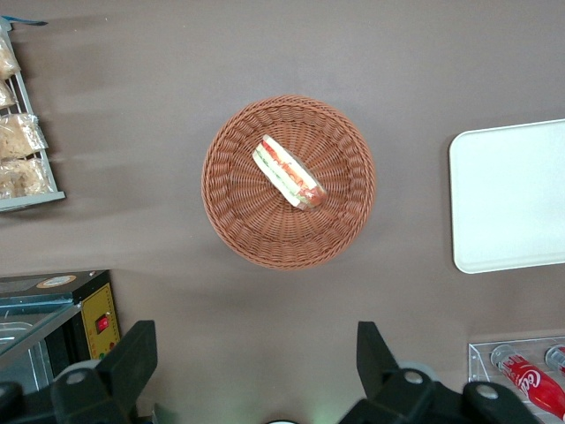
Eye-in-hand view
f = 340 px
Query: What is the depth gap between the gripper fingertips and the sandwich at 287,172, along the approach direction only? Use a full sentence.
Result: In the gripper's forward direction, the gap from the tips to the sandwich at 287,172 measures 38cm.
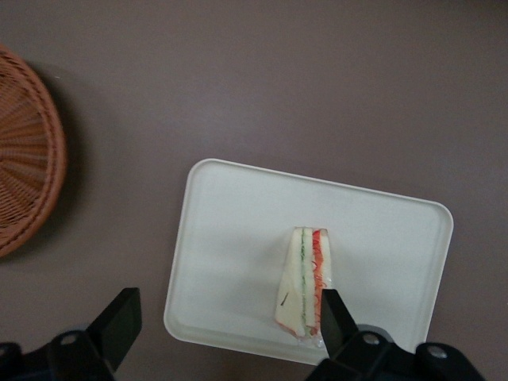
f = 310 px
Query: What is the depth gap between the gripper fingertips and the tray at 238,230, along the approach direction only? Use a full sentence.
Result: In the gripper's forward direction, the gap from the tips to the tray at 238,230 measures 27cm.
